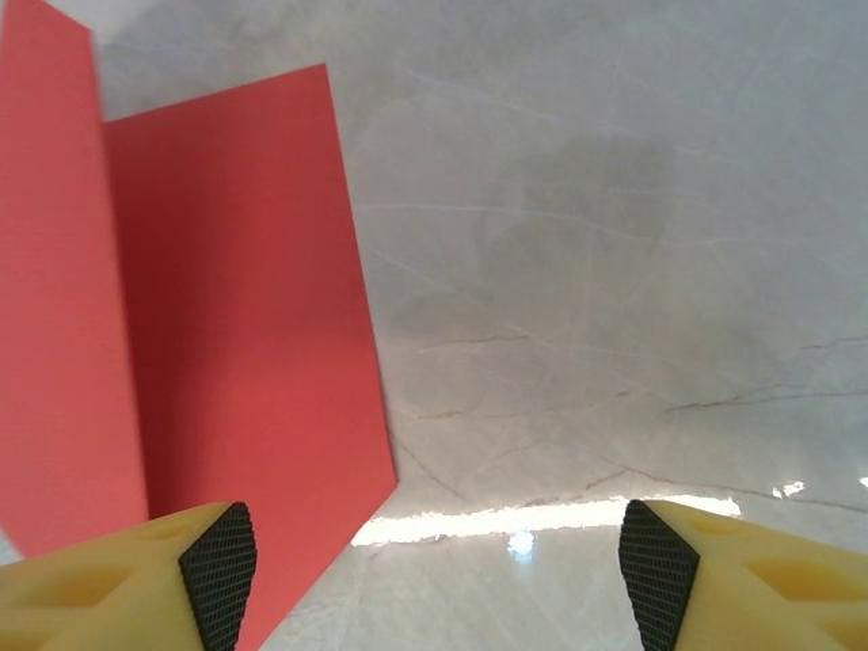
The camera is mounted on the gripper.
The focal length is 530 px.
> Across and up/down, how far is the red paper sheet located at x=254, y=356 from where the TCP is pointing?
left by 4.6 centimetres, up by 0.6 centimetres
> Is the red paper sheet located at x=254, y=356 still farther away than 3 centimetres along the line the tool tip is pointing?
yes
